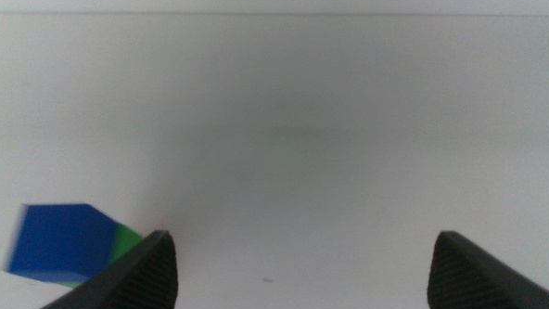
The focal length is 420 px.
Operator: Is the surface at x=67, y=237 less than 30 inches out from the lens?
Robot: yes
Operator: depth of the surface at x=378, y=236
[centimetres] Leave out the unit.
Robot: 43.9
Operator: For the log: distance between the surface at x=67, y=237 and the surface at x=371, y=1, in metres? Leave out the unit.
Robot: 0.445
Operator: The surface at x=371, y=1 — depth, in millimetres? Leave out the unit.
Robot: 544
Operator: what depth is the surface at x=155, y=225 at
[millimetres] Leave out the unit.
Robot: 465
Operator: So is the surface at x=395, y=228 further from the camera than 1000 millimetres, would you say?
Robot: no
